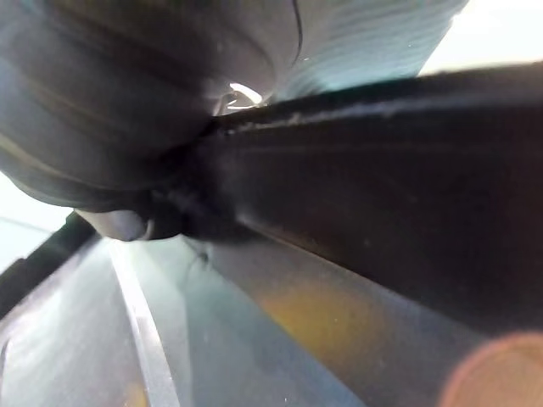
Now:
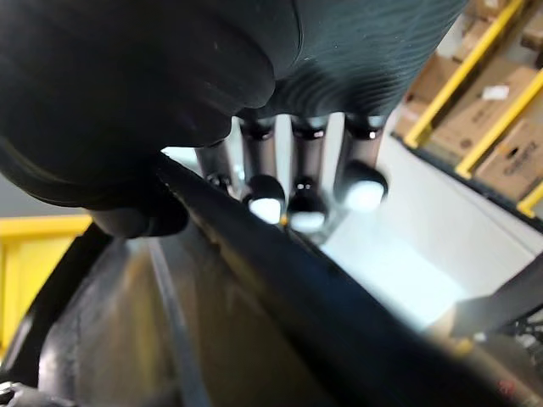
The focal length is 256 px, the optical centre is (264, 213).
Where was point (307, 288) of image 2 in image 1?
on the gripper
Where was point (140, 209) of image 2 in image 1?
on the gripper
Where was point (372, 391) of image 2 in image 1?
on the gripper
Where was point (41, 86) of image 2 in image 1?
on the gripper
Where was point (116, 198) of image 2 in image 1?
on the gripper
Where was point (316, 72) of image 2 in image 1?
moved
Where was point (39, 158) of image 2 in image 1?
on the gripper
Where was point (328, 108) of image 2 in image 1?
moved
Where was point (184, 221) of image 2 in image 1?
on the gripper
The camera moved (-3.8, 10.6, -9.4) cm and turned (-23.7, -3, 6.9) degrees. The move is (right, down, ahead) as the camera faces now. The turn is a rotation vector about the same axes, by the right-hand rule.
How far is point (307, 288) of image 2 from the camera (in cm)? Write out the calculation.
Match in image 1: it moves with the camera, so can't triangulate
Depth by eye ≈ 4.3 cm
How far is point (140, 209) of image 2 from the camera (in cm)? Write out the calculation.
Match in image 1: it moves with the camera, so can't triangulate
Depth by eye ≈ 8.3 cm
